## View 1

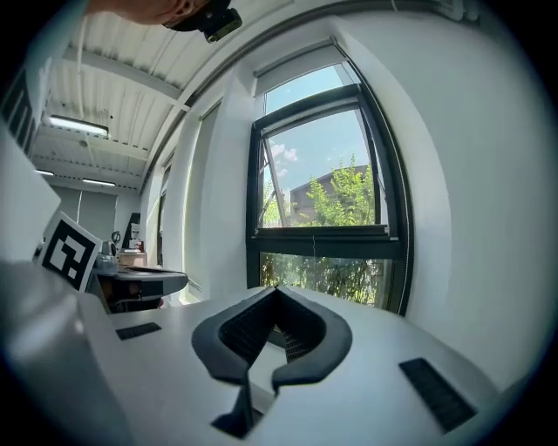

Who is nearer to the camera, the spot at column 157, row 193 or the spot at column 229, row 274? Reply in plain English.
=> Between the spot at column 157, row 193 and the spot at column 229, row 274, the one closer to the camera is the spot at column 229, row 274.
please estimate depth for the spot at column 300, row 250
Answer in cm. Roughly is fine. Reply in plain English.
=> The camera's distance to the spot at column 300, row 250 comes out to 62 cm.
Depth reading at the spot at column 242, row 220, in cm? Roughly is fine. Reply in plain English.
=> As far as I can tell, the spot at column 242, row 220 is 74 cm from the camera.
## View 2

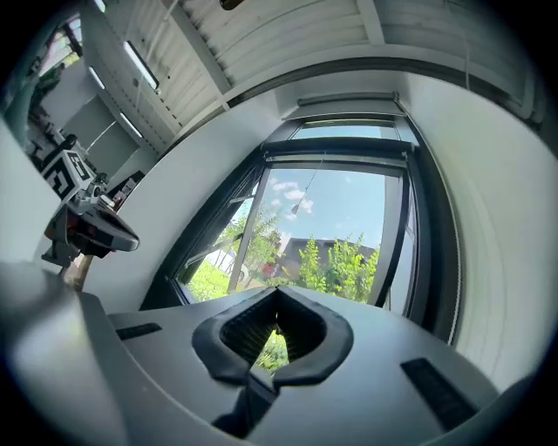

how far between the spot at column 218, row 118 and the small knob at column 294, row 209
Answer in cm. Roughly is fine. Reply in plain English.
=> The estimated distance from the small knob at column 294, row 209 to the spot at column 218, row 118 is 53 cm.
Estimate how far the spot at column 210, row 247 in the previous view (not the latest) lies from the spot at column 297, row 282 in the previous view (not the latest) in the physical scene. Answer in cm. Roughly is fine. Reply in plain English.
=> As the crow flies, the spot at column 297, row 282 in the previous view (not the latest) to the spot at column 210, row 247 in the previous view (not the latest) is 51 cm.
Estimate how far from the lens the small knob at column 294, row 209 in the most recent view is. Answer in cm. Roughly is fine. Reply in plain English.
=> The small knob at column 294, row 209 in the most recent view has a depth from the camera of 61 cm.
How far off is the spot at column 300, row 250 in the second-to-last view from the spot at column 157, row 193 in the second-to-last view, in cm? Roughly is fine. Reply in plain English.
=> The Euclidean distance from the spot at column 157, row 193 in the second-to-last view to the spot at column 300, row 250 in the second-to-last view measures 313 cm.
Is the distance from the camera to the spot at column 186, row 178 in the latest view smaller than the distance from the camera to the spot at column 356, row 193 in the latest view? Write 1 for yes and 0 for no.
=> 1
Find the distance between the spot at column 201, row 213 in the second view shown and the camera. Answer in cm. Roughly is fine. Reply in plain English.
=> As far as I can tell, the spot at column 201, row 213 in the second view shown is 50 cm from the camera.
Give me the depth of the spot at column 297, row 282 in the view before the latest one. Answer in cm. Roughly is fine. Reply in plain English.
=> Looking through the camera, the spot at column 297, row 282 in the view before the latest one is about 73 cm away.
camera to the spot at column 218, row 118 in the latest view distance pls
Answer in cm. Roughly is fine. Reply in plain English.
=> Seen from the camera, the spot at column 218, row 118 in the latest view lies at a depth of 45 cm.
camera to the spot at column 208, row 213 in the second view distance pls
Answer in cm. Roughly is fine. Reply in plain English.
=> From the lens, the spot at column 208, row 213 in the second view is about 51 cm away.
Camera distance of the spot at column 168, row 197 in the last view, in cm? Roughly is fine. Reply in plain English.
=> From where the picture was taken, the spot at column 168, row 197 in the last view is about 39 cm away.
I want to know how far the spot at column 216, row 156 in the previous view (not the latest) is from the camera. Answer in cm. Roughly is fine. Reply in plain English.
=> Looking through the camera, the spot at column 216, row 156 in the previous view (not the latest) is about 59 cm away.
